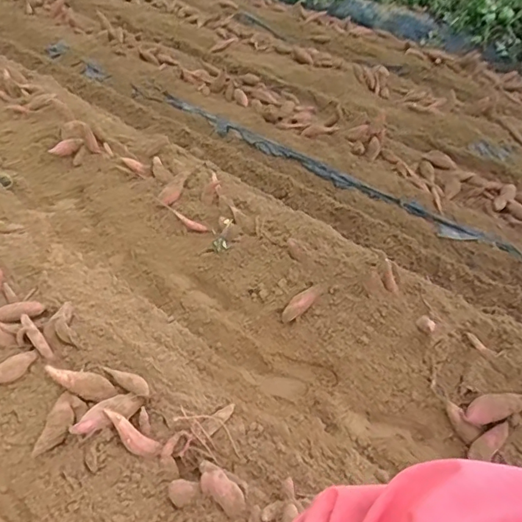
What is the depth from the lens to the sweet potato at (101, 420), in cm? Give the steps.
Opposite edges: (68, 429), (144, 398)
Physical span parallel to the image plane ≈ 23.5 cm
Span in the image = sqrt((144 - 68)^2 + (429 - 398)^2) = 82 px
Focal length ≈ 480 px
Depth = focal length * physical span / span in the image = 480 * 23.5 / 82 = 137.6 cm
